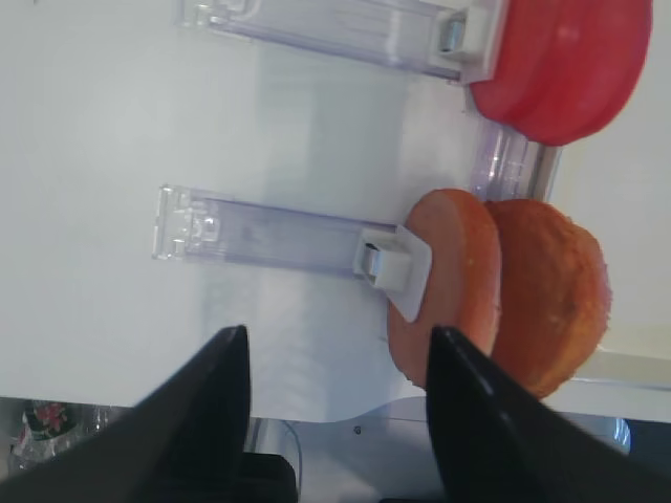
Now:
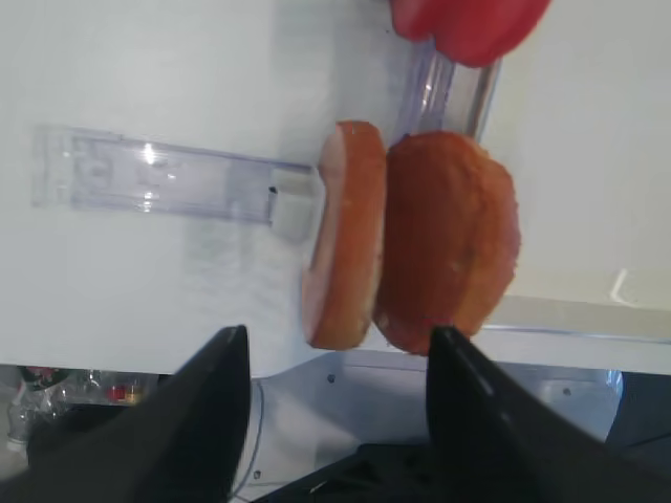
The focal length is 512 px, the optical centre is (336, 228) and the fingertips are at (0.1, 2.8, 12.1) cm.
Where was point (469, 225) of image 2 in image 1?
[568, 283]
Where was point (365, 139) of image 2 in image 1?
[473, 206]
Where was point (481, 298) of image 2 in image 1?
[581, 348]
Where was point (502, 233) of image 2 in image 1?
[598, 290]
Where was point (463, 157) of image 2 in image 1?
[555, 223]
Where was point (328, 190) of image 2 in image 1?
[433, 248]
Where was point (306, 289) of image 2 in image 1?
[411, 339]
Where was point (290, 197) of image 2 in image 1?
[391, 254]
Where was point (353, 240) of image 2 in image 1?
[478, 293]
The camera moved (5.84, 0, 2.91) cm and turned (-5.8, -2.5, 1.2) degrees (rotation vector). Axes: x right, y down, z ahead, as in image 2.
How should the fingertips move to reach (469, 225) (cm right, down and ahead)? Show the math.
Same point in image 1: (568, 283)
Lens distortion: small
Without the rotation = (568, 283) rotated by (5.8, 2.5, -1.2) degrees = (595, 226)
Shift in x = 595 - 469 = 126 px
Pixels from centre = 595 - 336 = 259 px
Depth = (focal length × move right - pixels from centre × move ahead) / shift = (512 × 5.84 - 259 × 2.91) / 126 = (2990.08 - 753.69) / 126 = 2236.39 / 126 = 17.7 cm
Right of the camera = (x - centre x) × depth / focal length = (469 - 336) × 17.7 / 512 = 4.6 cm
Down from the camera = (y - centre y) × depth / focal length = (225 - 228) × 17.7 / 512 = -0.1 cm
From the fingertips = (right, down, depth) - fingertips = (4.6, -0.1, 17.7) - (0.1, 2.8, 12.1) = (4.5, -2.9, 5.6) cm
Between the fingers? no
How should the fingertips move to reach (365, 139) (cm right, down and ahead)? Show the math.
Same point in image 1: (473, 206)
Lens distortion: small
Without the rotation = (473, 206) rotated by (5.8, 2.5, -1.2) degrees = (498, 150)
Shift in x = 498 - 365 = 133 px
Pixels from centre = 498 - 336 = 162 px
Depth = (focal length × move right - pixels from centre × move ahead) / shift = (512 × 5.84 - 162 × 2.91) / 133 = (2990.08 - 471.42) / 133 = 2518.66 / 133 = 18.9 cm
Right of the camera = (x - centre x) × depth / focal length = (365 - 336) × 18.9 / 512 = 1.1 cm
Down from the camera = (y - centre y) × depth / focal length = (139 - 228) × 18.9 / 512 = -3.3 cm
From the fingertips = (right, down, depth) - fingertips = (1.1, -3.3, 18.9) - (0.1, 2.8, 12.1) = (1.0, -6.1, 6.8) cm
Between the fingers? no
